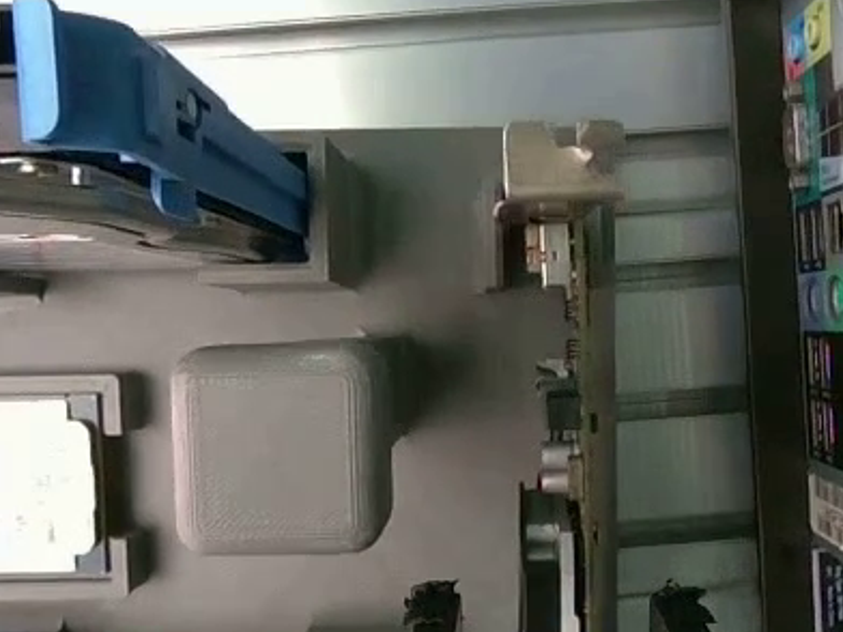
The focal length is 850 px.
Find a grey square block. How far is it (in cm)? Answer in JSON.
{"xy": [280, 448], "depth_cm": 11.5}
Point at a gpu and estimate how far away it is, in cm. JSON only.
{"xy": [575, 422], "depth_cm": 18.3}
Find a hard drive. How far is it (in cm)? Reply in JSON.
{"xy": [149, 121], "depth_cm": 10.8}
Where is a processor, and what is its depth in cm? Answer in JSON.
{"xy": [24, 486], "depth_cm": 23.9}
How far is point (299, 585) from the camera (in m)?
0.26
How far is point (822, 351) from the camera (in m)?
0.23
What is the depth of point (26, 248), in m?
0.17
